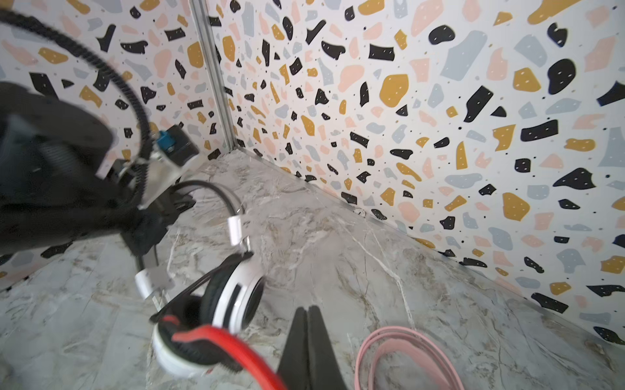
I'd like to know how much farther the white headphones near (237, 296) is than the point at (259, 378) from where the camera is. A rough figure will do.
195 mm
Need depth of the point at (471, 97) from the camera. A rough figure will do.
386 mm
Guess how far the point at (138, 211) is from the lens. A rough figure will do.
256 mm
